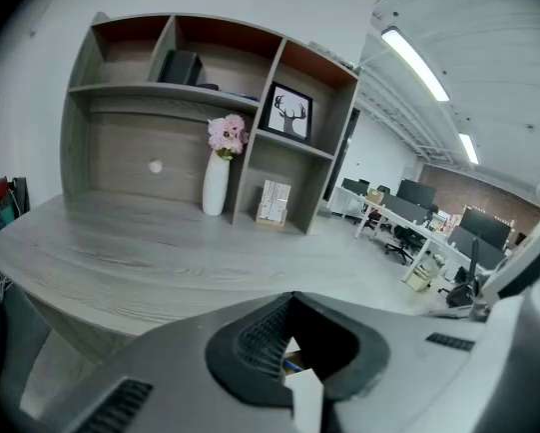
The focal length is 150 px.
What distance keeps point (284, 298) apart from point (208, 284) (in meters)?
0.194

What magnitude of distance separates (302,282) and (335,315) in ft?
0.810

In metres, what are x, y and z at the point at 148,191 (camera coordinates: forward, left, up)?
(0.471, 0.435, 0.088)

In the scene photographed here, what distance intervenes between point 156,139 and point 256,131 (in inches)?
13.61

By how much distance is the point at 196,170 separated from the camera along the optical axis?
483 millimetres

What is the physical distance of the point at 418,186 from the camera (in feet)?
5.269

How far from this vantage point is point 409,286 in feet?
4.712

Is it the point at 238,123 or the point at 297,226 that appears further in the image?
the point at 297,226

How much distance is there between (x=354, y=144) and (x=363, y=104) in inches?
37.86

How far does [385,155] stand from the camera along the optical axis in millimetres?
3320

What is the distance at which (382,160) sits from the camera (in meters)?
3.366

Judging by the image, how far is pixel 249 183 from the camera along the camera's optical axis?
21.00 inches

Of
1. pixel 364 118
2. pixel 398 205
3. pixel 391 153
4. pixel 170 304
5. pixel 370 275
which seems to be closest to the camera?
pixel 170 304

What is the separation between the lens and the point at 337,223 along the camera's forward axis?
3216 millimetres

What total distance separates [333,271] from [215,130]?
47.1cm

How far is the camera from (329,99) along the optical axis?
0.447 meters

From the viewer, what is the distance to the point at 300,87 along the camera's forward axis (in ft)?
1.379

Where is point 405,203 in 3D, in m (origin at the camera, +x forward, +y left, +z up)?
(1.715, -1.983, 0.199)

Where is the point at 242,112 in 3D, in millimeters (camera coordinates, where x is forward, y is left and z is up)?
(413, 92, 316)

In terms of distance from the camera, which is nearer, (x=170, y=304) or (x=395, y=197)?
(x=170, y=304)

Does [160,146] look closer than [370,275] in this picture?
Yes

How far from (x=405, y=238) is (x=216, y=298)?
3122 mm

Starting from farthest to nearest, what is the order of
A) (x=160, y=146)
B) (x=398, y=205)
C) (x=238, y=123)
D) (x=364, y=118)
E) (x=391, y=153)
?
(x=391, y=153) > (x=364, y=118) > (x=398, y=205) > (x=160, y=146) > (x=238, y=123)
